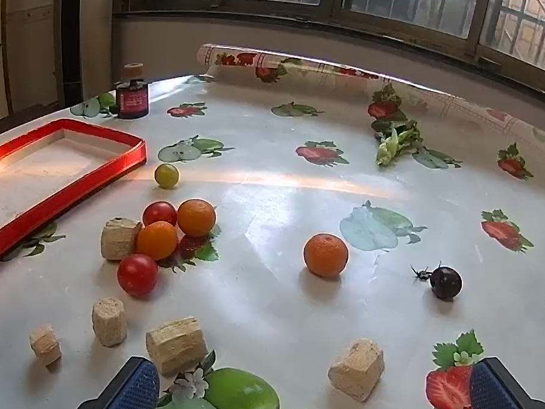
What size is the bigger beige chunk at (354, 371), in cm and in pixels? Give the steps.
Real size ≈ 3.7 cm
Edge pixels: (343, 391), (373, 341)
Size in pixels = √((373 - 343)² + (391 - 341)²) = 58 px
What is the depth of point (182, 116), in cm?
56.4
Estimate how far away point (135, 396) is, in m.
0.090
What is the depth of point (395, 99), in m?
0.663
